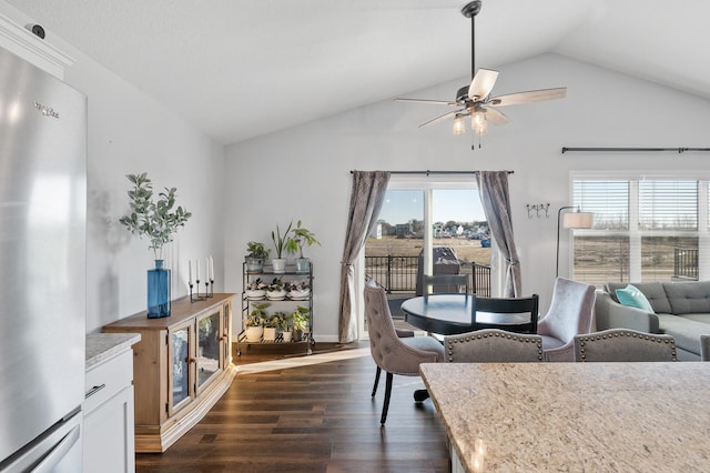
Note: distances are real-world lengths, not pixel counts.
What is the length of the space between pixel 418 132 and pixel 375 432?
3.47 metres

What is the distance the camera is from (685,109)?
461cm

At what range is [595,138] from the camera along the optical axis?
183 inches

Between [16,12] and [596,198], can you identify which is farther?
[596,198]

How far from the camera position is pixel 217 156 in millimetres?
4410

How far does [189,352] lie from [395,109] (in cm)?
362

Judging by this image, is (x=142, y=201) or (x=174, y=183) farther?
(x=174, y=183)

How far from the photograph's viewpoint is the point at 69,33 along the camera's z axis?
1.99 metres

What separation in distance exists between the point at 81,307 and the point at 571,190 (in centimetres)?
512

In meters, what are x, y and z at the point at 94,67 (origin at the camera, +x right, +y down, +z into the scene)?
(-1.63, -1.06, 2.29)

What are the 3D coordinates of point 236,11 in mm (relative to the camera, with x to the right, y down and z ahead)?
(-711, -1351, 2195)

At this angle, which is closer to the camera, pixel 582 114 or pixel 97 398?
pixel 97 398

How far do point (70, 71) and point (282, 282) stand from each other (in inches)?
117

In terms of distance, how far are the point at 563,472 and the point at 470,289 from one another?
13.7ft

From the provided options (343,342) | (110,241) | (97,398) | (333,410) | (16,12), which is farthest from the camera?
(343,342)

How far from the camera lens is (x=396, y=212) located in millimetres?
4754

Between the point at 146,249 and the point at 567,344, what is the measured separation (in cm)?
331

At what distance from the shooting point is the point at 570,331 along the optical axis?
296 centimetres

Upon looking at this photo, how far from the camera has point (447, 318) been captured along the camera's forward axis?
8.92 ft

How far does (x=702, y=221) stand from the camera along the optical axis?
15.3ft

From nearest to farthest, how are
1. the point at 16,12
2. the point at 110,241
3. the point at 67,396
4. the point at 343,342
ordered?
the point at 67,396 → the point at 16,12 → the point at 110,241 → the point at 343,342

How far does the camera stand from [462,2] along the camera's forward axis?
2848 mm

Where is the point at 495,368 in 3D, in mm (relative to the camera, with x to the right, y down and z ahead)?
(566, 530, 1472)
